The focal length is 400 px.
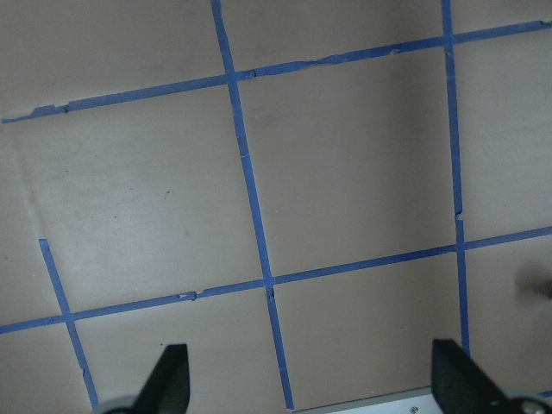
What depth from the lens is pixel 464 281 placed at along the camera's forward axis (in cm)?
50.6

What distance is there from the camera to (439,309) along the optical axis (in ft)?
1.69

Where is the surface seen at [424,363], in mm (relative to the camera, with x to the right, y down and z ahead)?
(195, 208, 533)

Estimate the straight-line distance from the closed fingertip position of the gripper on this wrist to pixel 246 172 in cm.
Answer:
31.7

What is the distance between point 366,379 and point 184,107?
0.41 metres

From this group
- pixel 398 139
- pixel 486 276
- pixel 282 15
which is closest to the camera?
pixel 282 15

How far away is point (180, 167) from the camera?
45.3 centimetres

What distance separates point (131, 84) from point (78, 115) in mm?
67

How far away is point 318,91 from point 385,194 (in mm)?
143

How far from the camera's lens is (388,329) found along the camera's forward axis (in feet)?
1.70

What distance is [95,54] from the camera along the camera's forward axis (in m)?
0.42

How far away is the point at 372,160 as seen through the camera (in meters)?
0.46

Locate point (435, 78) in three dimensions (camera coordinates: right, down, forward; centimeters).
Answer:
(17.4, -14.2, 44.4)

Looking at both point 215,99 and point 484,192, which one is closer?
point 215,99

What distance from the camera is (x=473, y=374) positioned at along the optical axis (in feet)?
0.39

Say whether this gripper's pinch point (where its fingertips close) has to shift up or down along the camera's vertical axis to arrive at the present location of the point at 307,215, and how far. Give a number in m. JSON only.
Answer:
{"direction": "up", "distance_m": 0.048}

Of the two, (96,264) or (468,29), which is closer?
(468,29)

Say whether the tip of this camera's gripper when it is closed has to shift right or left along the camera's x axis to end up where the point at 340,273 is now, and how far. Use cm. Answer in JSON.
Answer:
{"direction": "right", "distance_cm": 6.5}

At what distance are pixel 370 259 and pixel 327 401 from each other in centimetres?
20.9

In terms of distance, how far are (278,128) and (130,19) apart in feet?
0.62

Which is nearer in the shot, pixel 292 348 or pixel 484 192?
pixel 484 192

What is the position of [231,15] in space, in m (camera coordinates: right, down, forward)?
(-0.048, -0.200, 0.417)

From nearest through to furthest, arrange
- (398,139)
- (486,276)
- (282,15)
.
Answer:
(282,15)
(398,139)
(486,276)

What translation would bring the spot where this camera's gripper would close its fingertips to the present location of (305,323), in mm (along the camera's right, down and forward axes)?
(24, 89, 349)

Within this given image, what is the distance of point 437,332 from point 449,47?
34.8 cm

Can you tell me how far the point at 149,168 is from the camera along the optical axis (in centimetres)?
45.2

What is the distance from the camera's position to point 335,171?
46.3 cm
